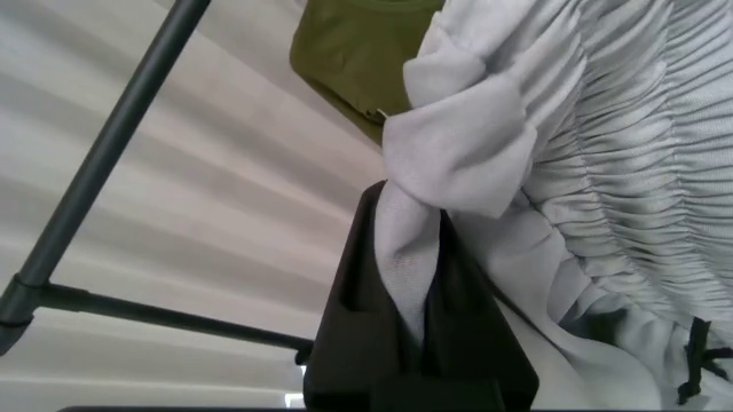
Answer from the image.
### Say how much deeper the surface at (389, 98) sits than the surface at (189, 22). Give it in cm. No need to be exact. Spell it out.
twenty-eight centimetres

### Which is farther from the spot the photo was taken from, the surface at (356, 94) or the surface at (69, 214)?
the surface at (356, 94)

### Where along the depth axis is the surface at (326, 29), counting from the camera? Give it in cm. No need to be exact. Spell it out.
fifty-two centimetres

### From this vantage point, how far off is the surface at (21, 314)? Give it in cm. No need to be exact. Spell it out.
thirty-seven centimetres

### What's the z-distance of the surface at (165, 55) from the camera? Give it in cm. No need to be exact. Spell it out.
thirty-five centimetres

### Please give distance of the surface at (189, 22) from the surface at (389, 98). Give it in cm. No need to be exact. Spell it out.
thirty-five centimetres

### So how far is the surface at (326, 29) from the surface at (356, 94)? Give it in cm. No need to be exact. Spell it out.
thirteen centimetres

